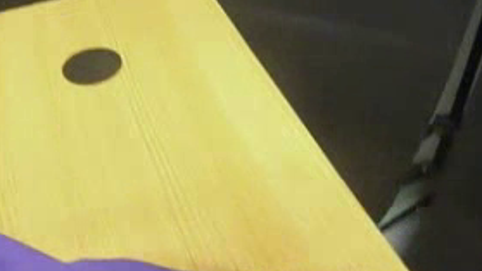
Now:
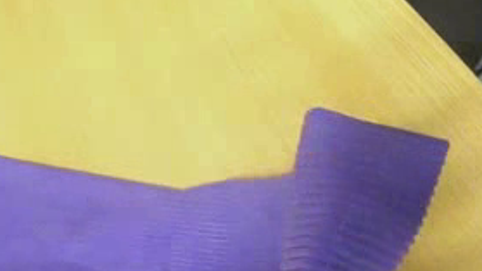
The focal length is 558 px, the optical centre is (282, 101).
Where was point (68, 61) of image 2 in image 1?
[2, 132]
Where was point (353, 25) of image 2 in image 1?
[260, 148]
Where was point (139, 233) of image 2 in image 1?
out of view
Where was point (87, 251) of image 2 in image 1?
out of view
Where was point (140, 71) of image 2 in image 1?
[64, 155]
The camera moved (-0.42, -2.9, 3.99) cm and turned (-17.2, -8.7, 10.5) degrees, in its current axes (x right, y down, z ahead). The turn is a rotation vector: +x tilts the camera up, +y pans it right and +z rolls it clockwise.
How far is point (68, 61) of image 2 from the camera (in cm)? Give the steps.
Same point in image 1: (2, 132)
Lens distortion: too large to triangulate
Depth ≈ 38.9 cm
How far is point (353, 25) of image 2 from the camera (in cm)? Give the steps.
Same point in image 1: (260, 148)
Lens distortion: too large to triangulate
Depth ≈ 35.6 cm
